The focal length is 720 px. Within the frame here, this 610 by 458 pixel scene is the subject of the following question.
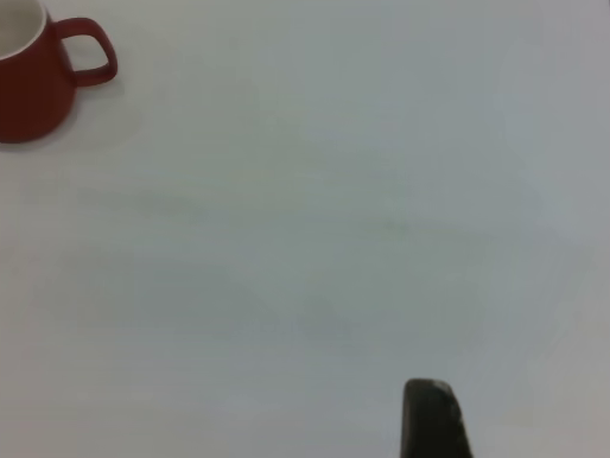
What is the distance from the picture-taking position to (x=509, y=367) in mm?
493

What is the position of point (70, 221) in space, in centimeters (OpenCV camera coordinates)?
(-17.0, -0.6, 52.4)

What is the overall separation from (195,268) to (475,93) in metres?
0.28

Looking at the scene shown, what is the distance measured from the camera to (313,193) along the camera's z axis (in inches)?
21.74

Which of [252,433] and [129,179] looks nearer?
[252,433]

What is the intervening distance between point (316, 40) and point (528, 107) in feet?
0.62

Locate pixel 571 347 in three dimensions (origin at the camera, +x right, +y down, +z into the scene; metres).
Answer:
(0.184, 0.082, 0.504)

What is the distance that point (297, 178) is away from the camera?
1.831 ft

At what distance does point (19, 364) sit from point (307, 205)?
0.749 feet

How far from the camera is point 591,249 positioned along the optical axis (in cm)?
54.5

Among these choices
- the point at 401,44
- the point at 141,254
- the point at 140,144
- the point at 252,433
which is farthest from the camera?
the point at 401,44

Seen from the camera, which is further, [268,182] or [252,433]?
[268,182]

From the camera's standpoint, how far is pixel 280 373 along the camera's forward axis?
47.8 cm

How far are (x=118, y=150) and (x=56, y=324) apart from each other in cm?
14.8

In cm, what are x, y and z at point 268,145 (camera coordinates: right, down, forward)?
(-2.9, -6.7, 57.2)

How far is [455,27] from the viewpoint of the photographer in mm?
654

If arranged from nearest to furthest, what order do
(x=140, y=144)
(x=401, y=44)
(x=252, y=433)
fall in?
(x=252, y=433) → (x=140, y=144) → (x=401, y=44)

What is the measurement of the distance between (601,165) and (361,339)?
0.831 feet

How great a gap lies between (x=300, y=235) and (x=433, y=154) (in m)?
0.13

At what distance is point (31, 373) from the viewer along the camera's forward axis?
46.6 centimetres

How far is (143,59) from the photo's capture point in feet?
1.99

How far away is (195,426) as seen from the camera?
1.497 ft

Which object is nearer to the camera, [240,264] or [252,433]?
[252,433]
